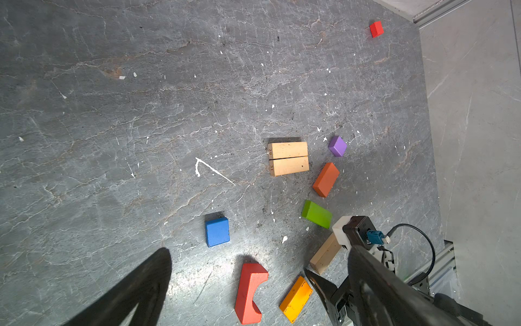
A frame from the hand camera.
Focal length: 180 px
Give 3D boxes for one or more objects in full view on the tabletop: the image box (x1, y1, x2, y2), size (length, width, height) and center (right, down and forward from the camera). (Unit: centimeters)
1. red arch block: [235, 263, 268, 325], [6.7, 3.3, 2.9], [-1.7, 17.0, 27.4] cm

